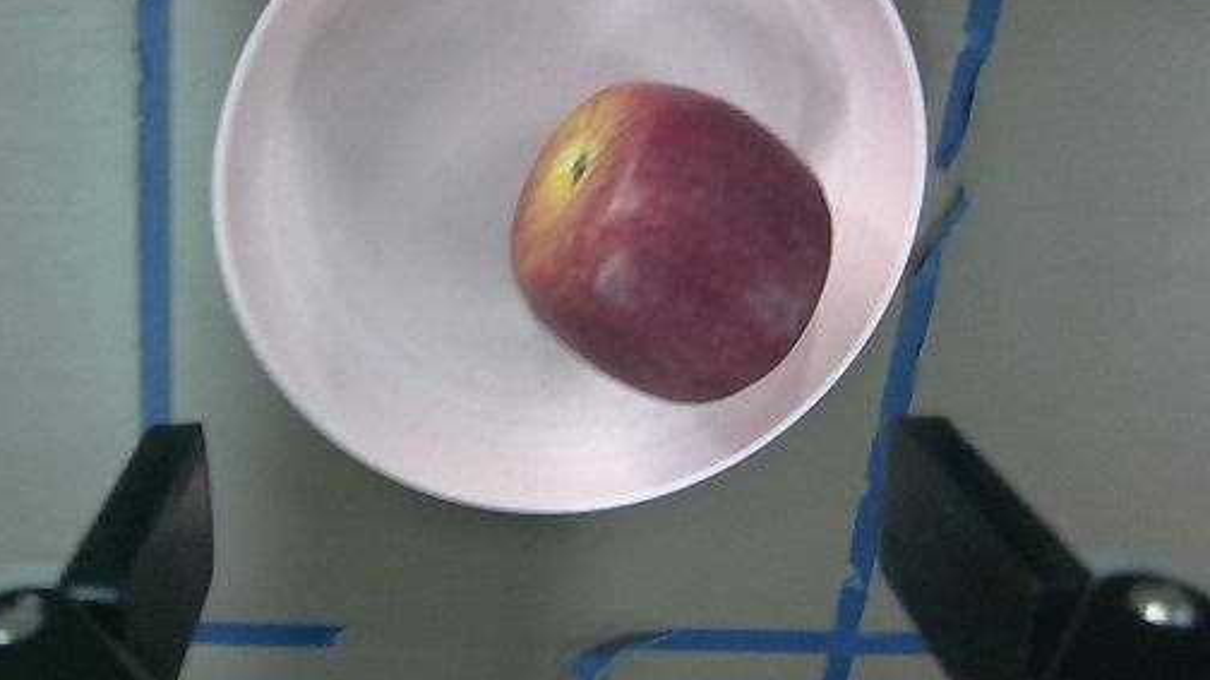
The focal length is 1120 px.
With the gripper opened to 4.8 cm, will the apple fit between the fingers?
no
